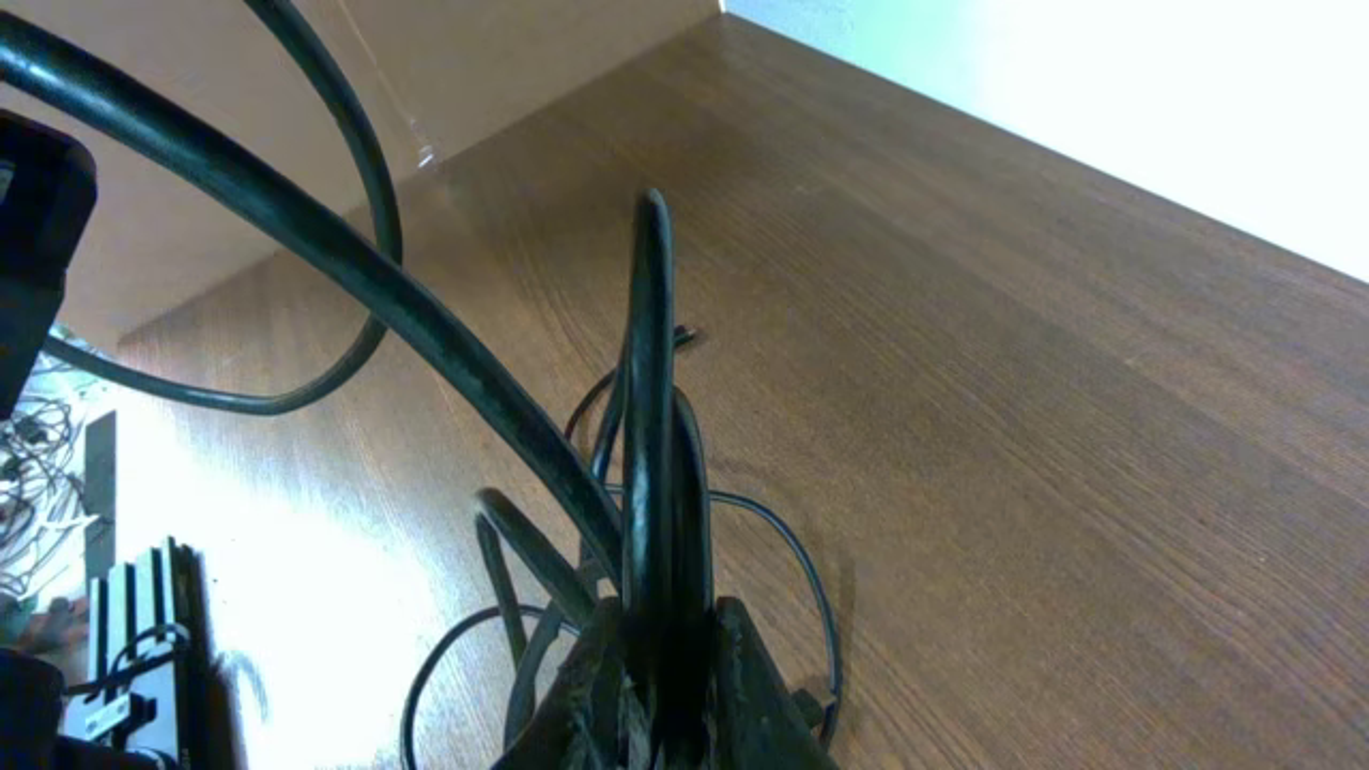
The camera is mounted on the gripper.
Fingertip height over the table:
28.9 cm.
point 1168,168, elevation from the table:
2.3 cm.
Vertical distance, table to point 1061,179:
0.0 cm.
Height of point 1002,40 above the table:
7.5 cm.
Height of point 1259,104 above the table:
8.6 cm.
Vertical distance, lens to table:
38.1 cm.
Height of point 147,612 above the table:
2.0 cm.
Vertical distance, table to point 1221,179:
3.0 cm.
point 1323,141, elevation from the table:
7.5 cm.
